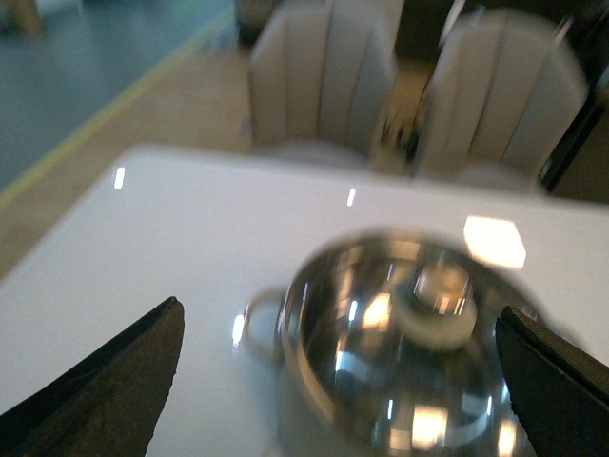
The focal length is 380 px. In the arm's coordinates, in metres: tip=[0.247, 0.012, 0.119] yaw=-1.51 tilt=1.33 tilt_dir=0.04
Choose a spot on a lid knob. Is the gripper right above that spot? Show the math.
Lid knob: at (440, 289)
Going straight down, the gripper lands: below the picture
Error right in the picture ≈ 0.108 m
Error up in the picture ≈ 0.122 m
Picture right, in the arm's axes = (cos(yaw), sin(yaw)) = (cos(-1.51), sin(-1.51)) = (0.061, -0.998)
Picture up, in the arm's axes = (-sin(yaw), cos(yaw)) = (0.998, 0.061)
Move = error right × picture right + error up × picture up = 0.108 × (0.061, -0.998) + 0.122 × (0.998, 0.061) = (0.128, -0.100) m
Goal = tip + move = (0.247, 0.012) + (0.128, -0.100) = (0.375, -0.088) m
Distance to move = √(0.128² + (-0.100)²) = 0.162 m
Lined up (within 0.02 m)? 0.162 ≥ 0.02, so no
